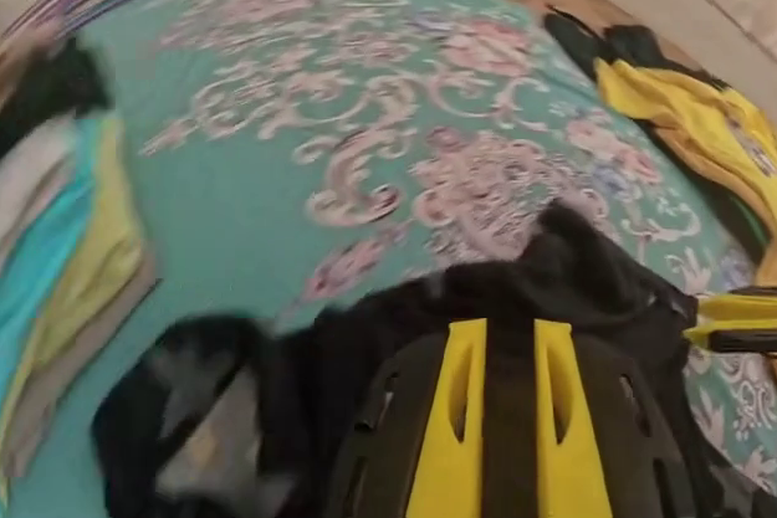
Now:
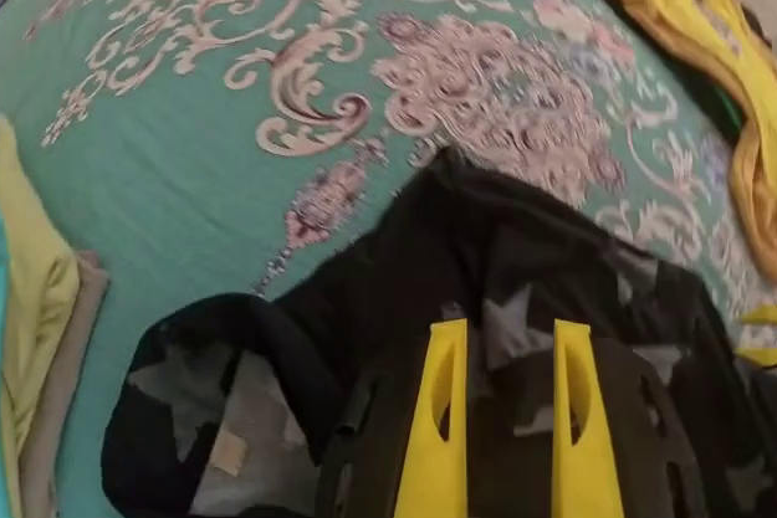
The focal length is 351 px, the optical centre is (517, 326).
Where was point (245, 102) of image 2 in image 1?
[305, 175]
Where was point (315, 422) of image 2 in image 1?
[276, 435]
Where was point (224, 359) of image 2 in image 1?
[225, 367]
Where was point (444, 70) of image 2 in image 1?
[472, 176]
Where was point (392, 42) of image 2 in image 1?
[434, 148]
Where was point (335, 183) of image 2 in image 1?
[357, 253]
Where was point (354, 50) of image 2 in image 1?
[401, 150]
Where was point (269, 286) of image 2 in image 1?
[278, 324]
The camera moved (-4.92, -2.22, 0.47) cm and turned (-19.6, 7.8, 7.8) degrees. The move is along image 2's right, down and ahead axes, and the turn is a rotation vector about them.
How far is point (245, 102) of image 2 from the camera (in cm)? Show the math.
Same point in image 1: (305, 175)
Lens distortion: too large to triangulate
Depth ~ 17.1 cm
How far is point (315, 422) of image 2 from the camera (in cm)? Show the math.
Same point in image 1: (276, 435)
Lens distortion: too large to triangulate
Depth ~ 14.9 cm
